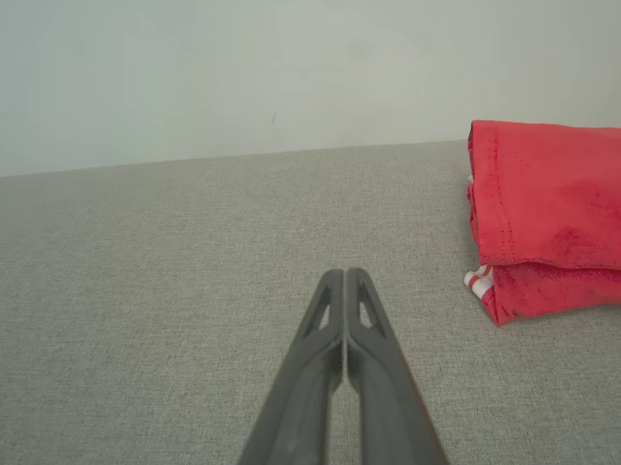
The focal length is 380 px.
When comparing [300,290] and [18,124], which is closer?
[300,290]

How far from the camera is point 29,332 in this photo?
24.5 cm

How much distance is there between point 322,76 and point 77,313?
1.564 ft

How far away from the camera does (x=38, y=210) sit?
0.387 m

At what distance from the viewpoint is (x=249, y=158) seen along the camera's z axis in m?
0.461

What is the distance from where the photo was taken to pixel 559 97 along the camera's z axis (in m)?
0.562

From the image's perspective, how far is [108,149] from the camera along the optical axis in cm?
69.1

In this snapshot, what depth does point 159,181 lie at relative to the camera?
0.419 m

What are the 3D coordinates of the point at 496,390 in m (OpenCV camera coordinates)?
(0.091, 0.078, 0.169)

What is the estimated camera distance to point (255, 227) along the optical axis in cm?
30.9

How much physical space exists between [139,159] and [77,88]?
0.131 m

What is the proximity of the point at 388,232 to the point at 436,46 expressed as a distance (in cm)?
40.4

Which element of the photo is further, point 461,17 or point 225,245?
point 461,17

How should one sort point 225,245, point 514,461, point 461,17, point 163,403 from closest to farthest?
1. point 514,461
2. point 163,403
3. point 225,245
4. point 461,17

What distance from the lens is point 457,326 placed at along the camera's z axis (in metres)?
0.201

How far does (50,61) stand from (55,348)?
0.566m

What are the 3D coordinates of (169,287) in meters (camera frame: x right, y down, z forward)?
(-0.093, 0.037, 0.260)

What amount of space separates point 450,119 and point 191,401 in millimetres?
566

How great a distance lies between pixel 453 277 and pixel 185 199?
0.255 meters

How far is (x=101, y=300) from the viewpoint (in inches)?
10.22

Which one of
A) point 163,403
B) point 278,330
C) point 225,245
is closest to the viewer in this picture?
point 163,403

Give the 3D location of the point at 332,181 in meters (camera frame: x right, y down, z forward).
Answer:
(0.021, -0.050, 0.372)

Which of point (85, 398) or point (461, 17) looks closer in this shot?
point (85, 398)
